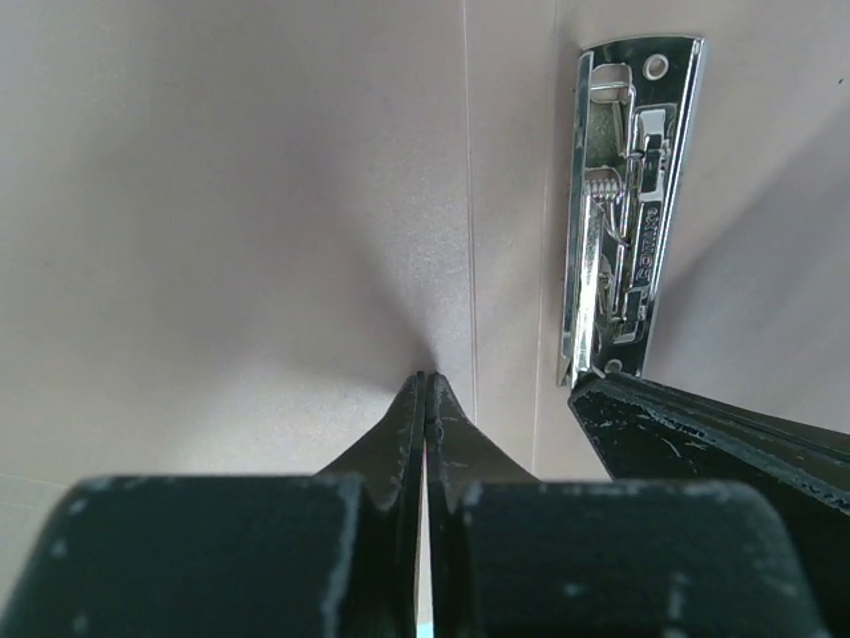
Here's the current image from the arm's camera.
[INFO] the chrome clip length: 8.6 centimeters
